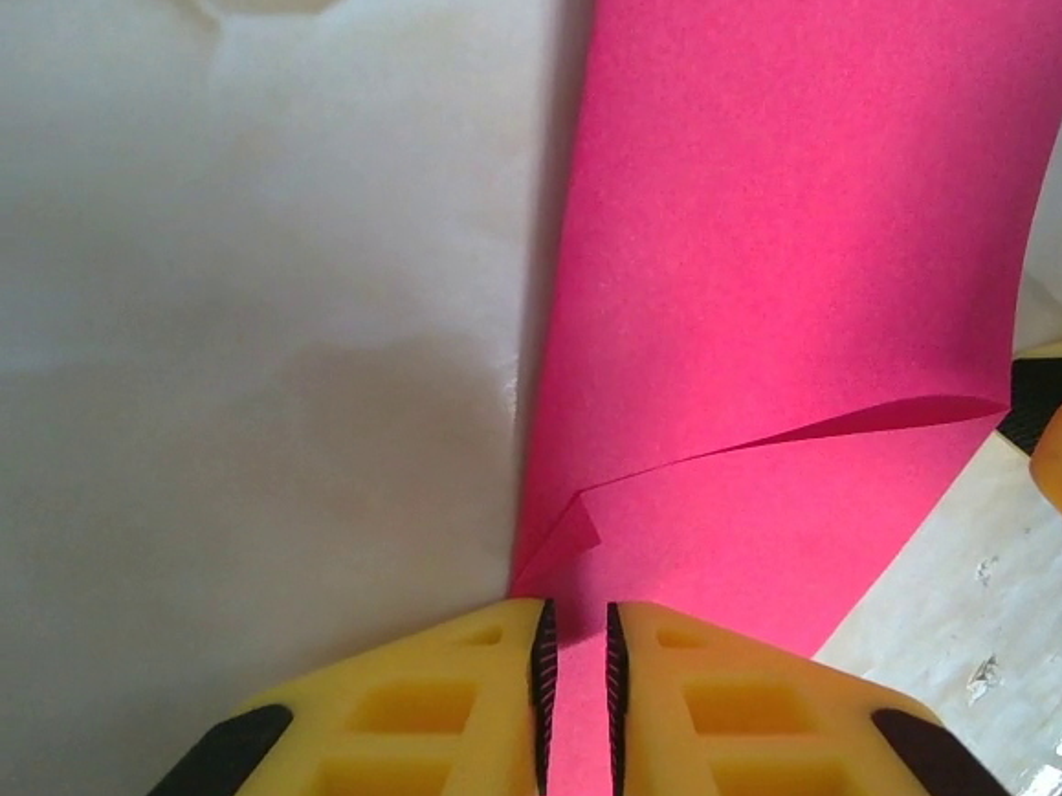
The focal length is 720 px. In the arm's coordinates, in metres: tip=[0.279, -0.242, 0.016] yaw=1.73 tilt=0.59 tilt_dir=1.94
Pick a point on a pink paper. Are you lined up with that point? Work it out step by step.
Pink paper: at (826, 103)
Going straight down, the gripper lands at: (569, 623)
Offset right in the picture ≈ 0.036 m
Offset up in the picture ≈ 0.066 m
Picture right, in the arm's axes = (cos(yaw), sin(yaw)) = (cos(1.73), sin(1.73)) = (-0.159, 0.987)
Picture up, in the arm's axes = (-sin(yaw), cos(yaw)) = (-0.987, -0.159)
Move = offset right × picture right + offset up × picture up = 0.036 × (-0.159, 0.987) + 0.066 × (-0.987, -0.159) = (-0.071, 0.025) m
New position = tip + move = (0.279, -0.242) + (-0.071, 0.025) = (0.208, -0.217) m
Length of the move = √((-0.071)² + 0.025²) = 0.075 m
Lined up (within 0.02 m)? 0.075 ≥ 0.02, so no
